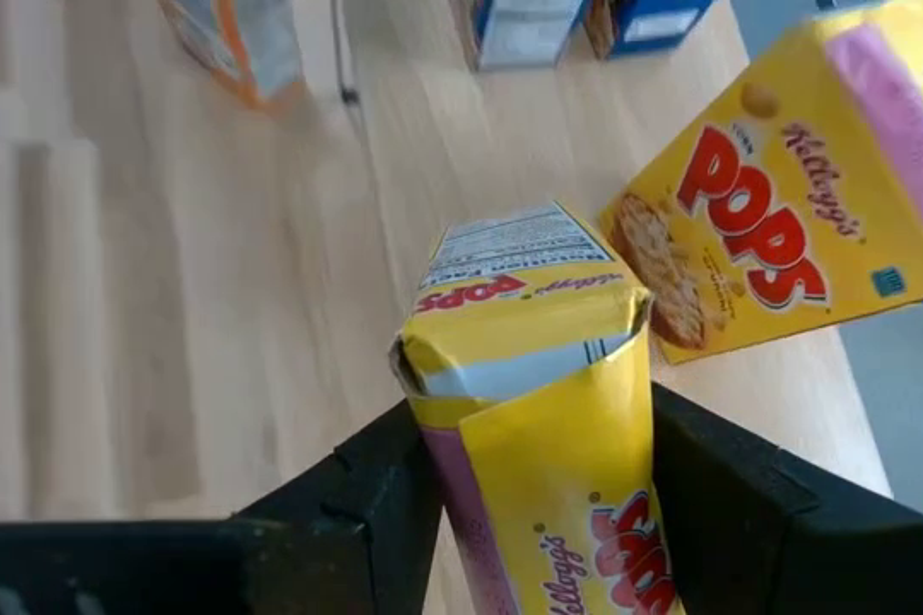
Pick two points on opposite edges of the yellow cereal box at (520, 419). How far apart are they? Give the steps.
Physical size: about 3.4 cm
Edge pixels: (421, 430), (652, 405)
Size in the image = sqrt((652 - 421)^2 + (430 - 405)^2) = 232 px
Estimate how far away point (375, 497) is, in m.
0.06
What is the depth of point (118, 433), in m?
0.32
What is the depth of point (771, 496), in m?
0.06
